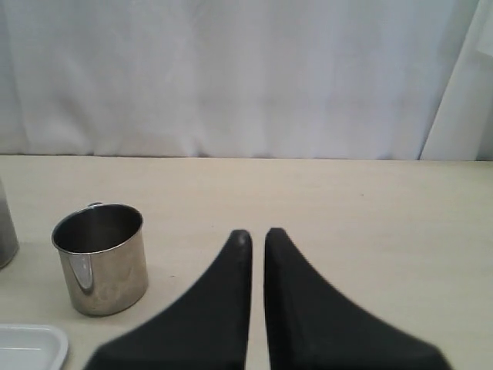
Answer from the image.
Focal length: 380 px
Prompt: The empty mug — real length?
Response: Around 11.3cm long.

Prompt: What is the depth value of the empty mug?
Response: Somewhere near 35.0cm.

